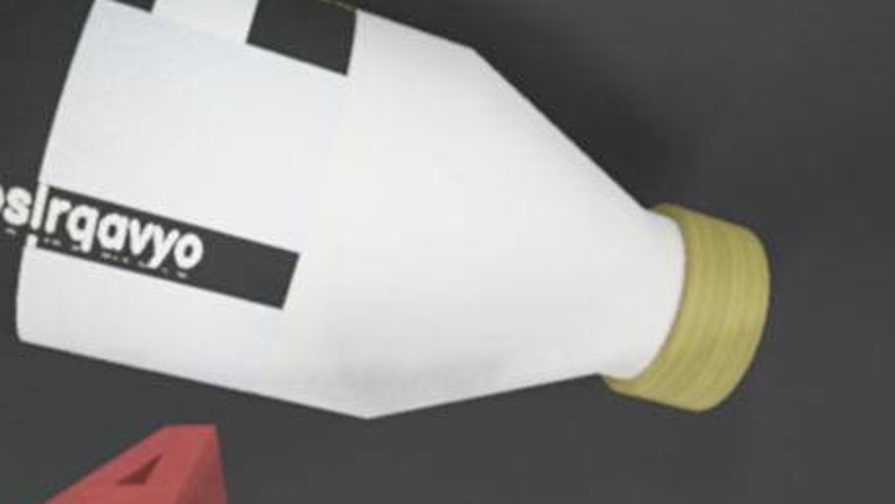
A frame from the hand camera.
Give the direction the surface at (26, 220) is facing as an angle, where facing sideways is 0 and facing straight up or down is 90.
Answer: about 76°
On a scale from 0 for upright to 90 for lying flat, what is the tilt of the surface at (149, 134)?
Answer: about 50°
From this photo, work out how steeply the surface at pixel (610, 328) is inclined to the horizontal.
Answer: about 27°
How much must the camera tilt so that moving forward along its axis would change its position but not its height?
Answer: about 53°
